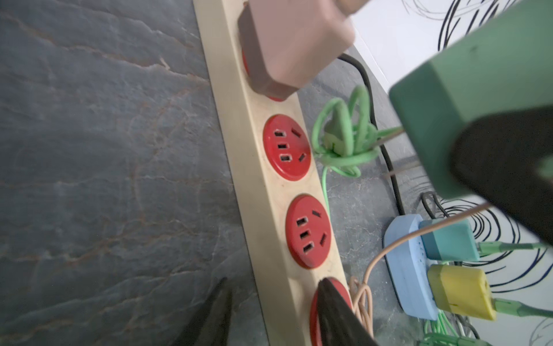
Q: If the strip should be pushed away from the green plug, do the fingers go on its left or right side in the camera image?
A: right
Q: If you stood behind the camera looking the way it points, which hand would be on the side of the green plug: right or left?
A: right
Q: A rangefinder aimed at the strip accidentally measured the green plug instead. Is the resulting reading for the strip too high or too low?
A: too low
